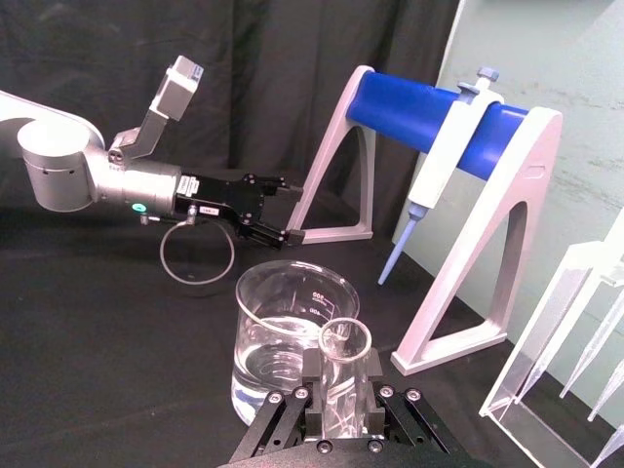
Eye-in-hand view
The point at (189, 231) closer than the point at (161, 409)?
No
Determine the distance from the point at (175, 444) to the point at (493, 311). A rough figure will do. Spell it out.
Three hundred seventy-six millimetres
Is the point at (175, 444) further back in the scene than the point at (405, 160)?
No
